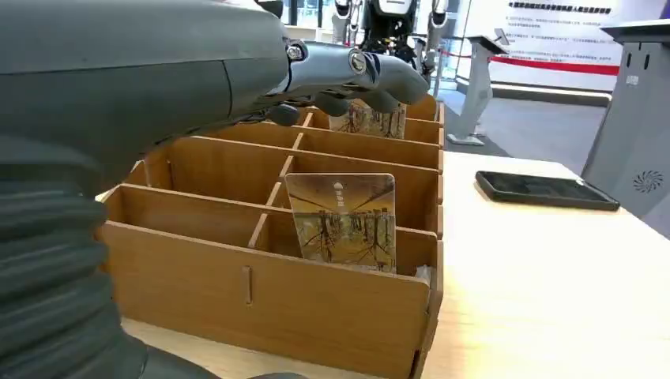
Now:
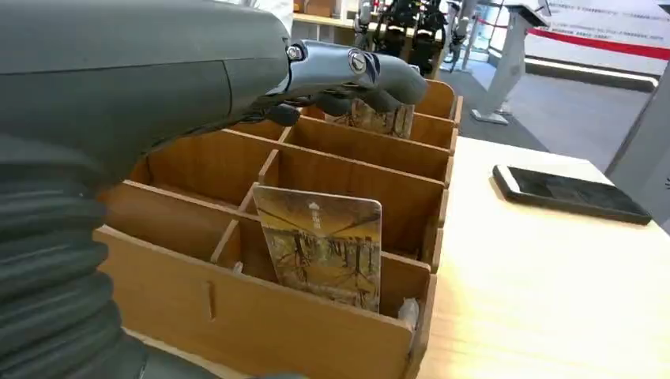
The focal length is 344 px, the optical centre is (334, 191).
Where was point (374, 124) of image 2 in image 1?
[372, 129]
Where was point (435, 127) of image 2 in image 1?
[424, 129]
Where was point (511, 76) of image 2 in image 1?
[480, 101]
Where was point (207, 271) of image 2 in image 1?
[245, 255]
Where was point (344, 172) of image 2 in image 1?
[351, 169]
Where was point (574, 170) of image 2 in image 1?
[547, 171]
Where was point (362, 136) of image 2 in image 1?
[363, 140]
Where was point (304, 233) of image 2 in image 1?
[329, 212]
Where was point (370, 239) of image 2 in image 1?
[386, 210]
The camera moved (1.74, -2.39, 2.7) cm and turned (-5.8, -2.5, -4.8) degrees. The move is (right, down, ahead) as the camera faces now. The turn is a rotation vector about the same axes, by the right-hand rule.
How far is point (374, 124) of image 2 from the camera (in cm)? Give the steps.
Same point in image 1: (372, 129)
Lens distortion: small
Without the rotation = (372, 129) rotated by (5.8, 2.5, 4.8) degrees = (395, 96)
Shift in y = 96 - 124 = -28 px
Pixels from centre = 96 - 191 = -95 px
Depth = (focal length * move down - pixels from centre * move ahead) / shift = (344 * (-2.39) - (-95) * 2.7) / (-28) = (-822.16 - (-256.5)) / (-28) = -565.66 / (-28) = 20.2 cm
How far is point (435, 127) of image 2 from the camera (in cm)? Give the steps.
Same point in image 1: (424, 129)
Lens distortion: small
Without the rotation = (424, 129) rotated by (5.8, 2.5, 4.8) degrees = (449, 100)
Shift in y = 100 - 127 = -27 px
Pixels from centre = 100 - 191 = -91 px
Depth = (focal length * move down - pixels from centre * move ahead) / shift = (344 * (-2.39) - (-91) * 2.7) / (-27) = (-822.16 - (-245.7)) / (-27) = -576.46 / (-27) = 21.4 cm
